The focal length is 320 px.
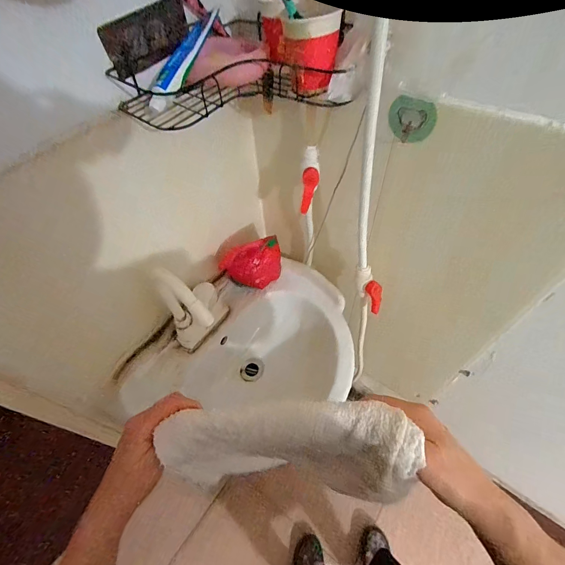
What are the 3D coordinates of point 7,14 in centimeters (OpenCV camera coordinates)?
(-25.5, -24.8, 29.3)

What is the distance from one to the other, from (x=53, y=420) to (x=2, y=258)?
343mm

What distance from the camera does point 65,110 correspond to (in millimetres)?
373

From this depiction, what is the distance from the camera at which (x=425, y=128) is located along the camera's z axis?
1.480 ft

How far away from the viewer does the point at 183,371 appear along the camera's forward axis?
71.7 centimetres

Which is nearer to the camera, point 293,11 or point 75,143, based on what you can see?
point 293,11

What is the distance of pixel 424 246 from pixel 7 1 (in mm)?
866

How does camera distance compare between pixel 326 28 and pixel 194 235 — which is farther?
pixel 194 235

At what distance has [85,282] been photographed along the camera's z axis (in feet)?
1.771

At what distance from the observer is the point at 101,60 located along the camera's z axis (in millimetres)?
391

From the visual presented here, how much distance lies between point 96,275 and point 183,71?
35.5cm

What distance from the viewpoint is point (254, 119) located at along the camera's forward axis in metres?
0.635

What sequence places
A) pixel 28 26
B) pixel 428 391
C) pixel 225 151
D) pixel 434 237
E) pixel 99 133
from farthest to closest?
pixel 428 391
pixel 434 237
pixel 225 151
pixel 99 133
pixel 28 26

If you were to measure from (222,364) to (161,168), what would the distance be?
472mm

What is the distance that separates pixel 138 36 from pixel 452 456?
588mm

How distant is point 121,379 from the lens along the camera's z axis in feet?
2.171

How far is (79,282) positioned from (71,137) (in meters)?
0.240

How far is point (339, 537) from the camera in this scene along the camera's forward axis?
1089 millimetres

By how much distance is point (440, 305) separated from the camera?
88.3 centimetres

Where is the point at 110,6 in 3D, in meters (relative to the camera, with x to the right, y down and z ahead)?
(-0.208, -0.333, 0.382)

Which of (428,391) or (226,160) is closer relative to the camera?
(226,160)

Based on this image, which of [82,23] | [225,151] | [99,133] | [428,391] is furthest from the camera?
[428,391]

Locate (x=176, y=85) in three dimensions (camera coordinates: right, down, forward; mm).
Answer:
(-134, -249, 402)
